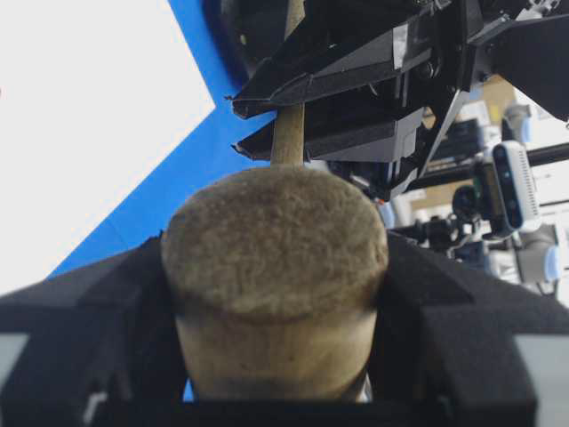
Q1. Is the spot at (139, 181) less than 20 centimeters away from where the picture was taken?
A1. no

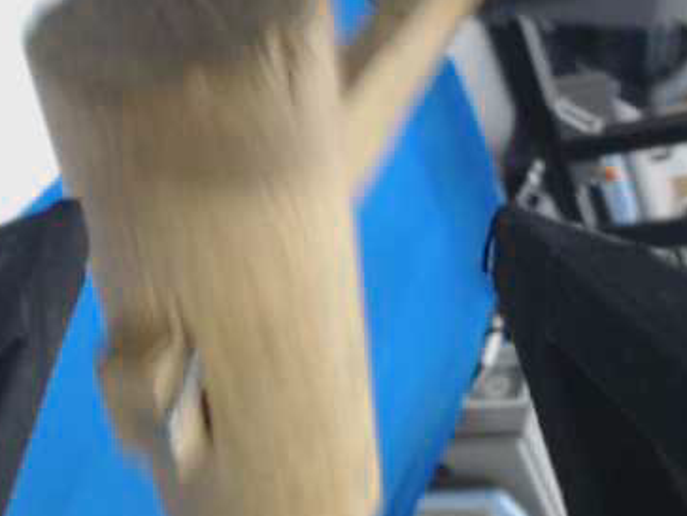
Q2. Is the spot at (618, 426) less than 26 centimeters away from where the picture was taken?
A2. yes

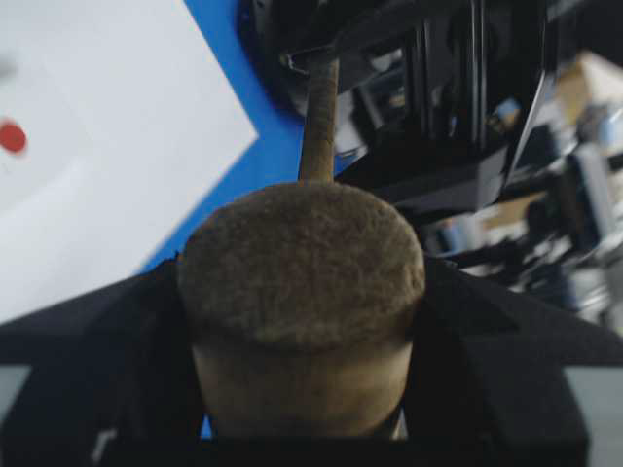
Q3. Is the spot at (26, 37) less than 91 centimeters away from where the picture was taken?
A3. yes

